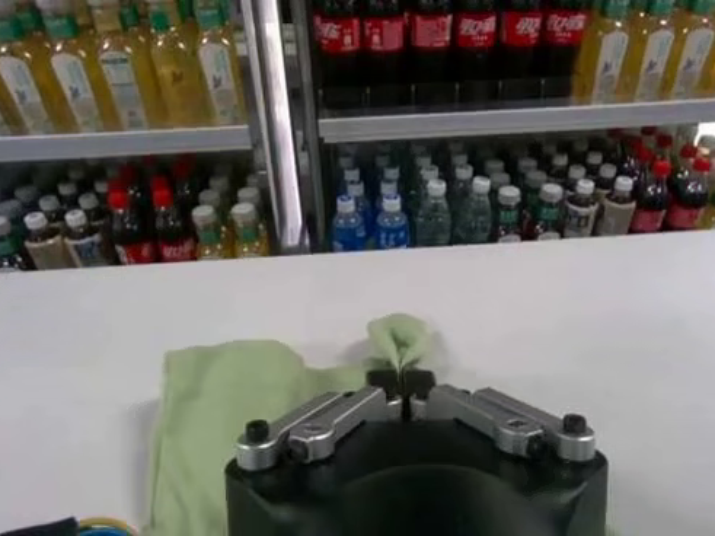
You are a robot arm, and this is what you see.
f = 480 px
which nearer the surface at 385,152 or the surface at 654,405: The surface at 654,405
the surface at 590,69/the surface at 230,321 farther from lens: The surface at 590,69
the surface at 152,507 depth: 0.172 meters
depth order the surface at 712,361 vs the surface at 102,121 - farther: The surface at 102,121
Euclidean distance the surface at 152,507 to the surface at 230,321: 0.098 meters
